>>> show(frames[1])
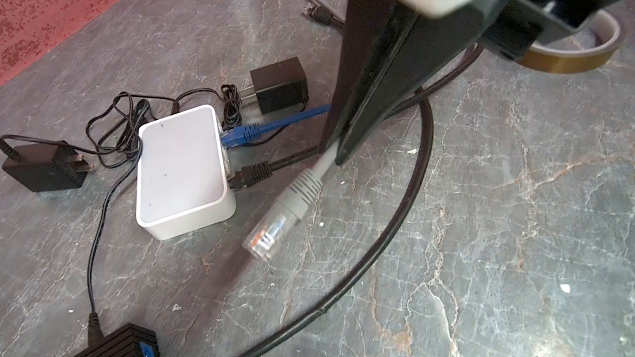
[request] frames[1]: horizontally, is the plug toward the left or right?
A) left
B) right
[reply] A) left
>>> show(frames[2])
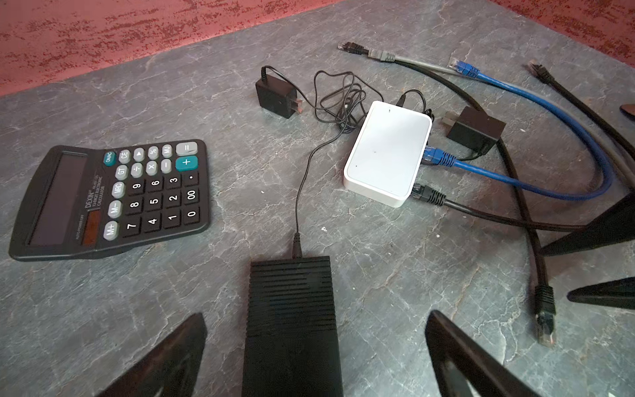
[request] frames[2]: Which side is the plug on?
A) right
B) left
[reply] A) right
